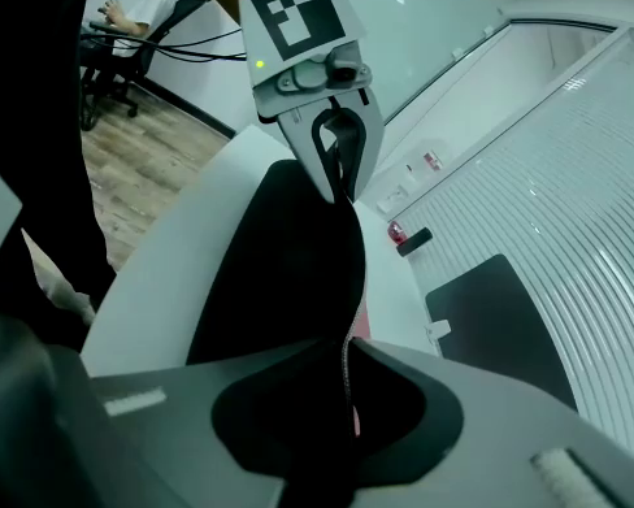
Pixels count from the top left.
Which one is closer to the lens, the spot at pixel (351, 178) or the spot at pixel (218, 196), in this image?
spot at pixel (351, 178)
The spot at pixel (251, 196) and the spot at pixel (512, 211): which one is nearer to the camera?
spot at pixel (251, 196)
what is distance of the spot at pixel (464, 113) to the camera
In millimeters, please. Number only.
1300
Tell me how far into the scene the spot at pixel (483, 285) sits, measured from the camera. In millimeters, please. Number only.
357
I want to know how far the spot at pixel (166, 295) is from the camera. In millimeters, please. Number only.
162
